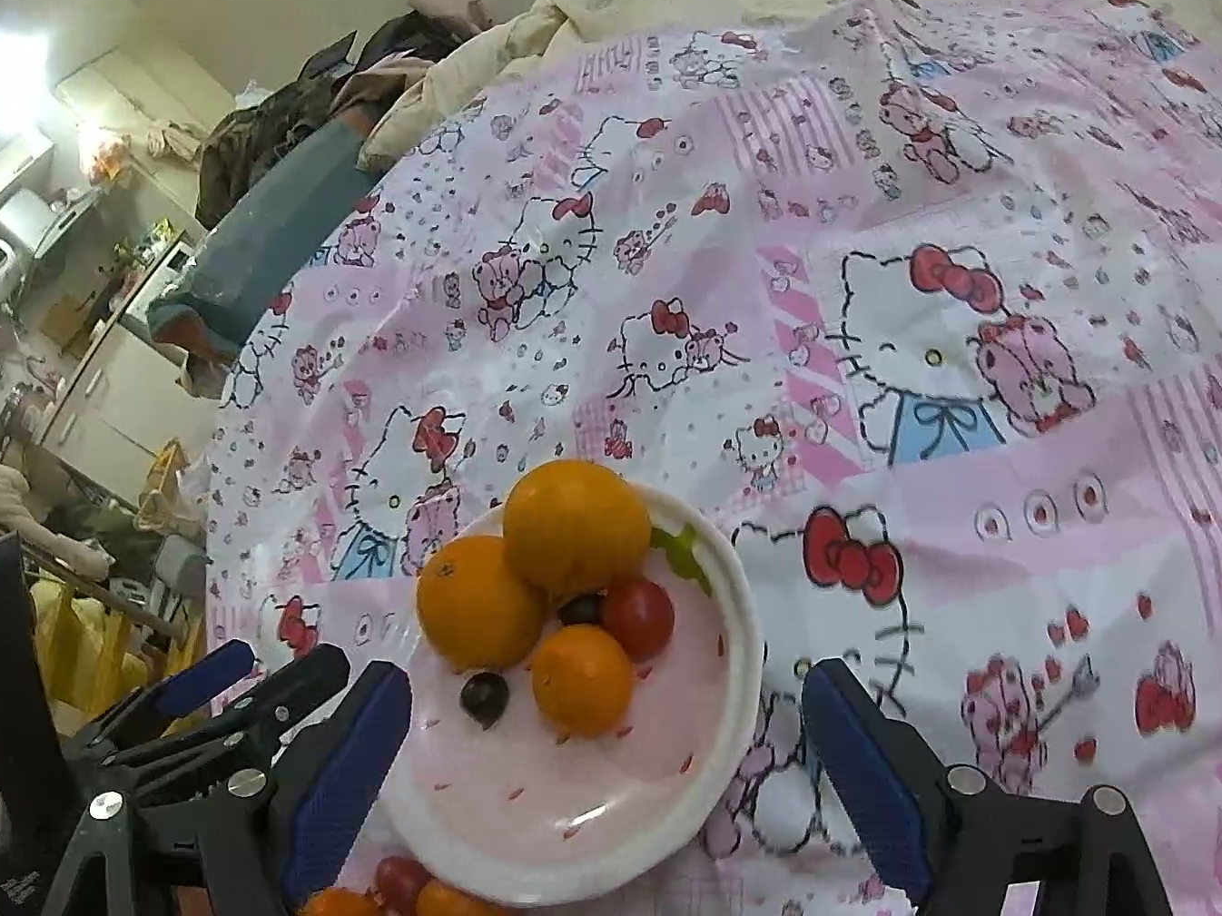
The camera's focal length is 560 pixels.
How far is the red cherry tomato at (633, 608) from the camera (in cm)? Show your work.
Real span ≈ 3.4 cm
Edges: (611, 584), (666, 644)
Apparent span = √((666 - 611)² + (644 - 584)²) = 81 px
Depth = focal length × real span / apparent span = 560 × 3.4 / 81 = 23.5 cm
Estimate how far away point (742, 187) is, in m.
0.294
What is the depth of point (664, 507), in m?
0.246
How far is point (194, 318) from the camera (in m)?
0.392
